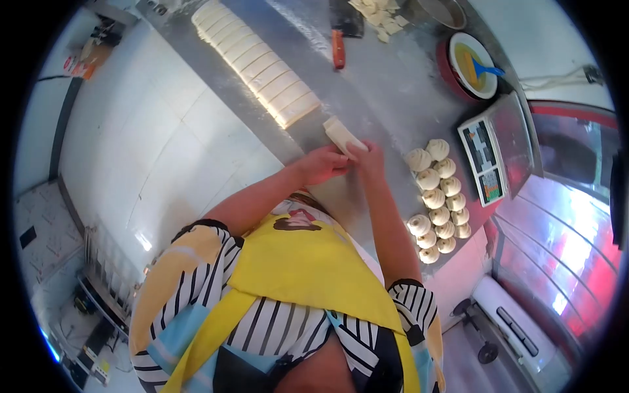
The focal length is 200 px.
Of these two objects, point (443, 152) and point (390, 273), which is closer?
point (390, 273)

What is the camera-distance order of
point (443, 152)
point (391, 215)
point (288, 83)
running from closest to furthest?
point (391, 215)
point (288, 83)
point (443, 152)

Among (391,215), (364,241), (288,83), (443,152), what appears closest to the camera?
(391,215)

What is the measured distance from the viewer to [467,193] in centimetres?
61.9

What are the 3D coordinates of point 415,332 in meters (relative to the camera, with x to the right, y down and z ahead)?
(0.134, 0.190, 0.216)

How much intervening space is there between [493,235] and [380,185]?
2.77 meters

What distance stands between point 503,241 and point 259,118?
2962 millimetres

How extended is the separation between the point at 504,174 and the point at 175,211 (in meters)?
2.04

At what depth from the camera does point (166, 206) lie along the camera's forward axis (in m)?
1.27

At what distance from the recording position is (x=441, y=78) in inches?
18.20

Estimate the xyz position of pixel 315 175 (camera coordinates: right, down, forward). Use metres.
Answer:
(-0.011, -0.050, 0.434)

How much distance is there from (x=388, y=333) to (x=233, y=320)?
6.88 inches

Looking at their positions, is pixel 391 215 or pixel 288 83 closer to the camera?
pixel 391 215

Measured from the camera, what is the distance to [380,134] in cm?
50.7

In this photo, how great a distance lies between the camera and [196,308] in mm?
134

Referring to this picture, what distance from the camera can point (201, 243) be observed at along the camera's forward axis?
0.23 meters

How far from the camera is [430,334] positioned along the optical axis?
235 mm

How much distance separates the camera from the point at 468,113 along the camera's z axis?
0.50 meters

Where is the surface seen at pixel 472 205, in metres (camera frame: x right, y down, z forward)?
(0.597, 0.025, 0.629)

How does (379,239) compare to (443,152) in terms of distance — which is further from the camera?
(443,152)

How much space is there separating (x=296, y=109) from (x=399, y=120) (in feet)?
0.94

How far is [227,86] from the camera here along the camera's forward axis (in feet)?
1.44

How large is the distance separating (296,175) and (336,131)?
0.14 metres
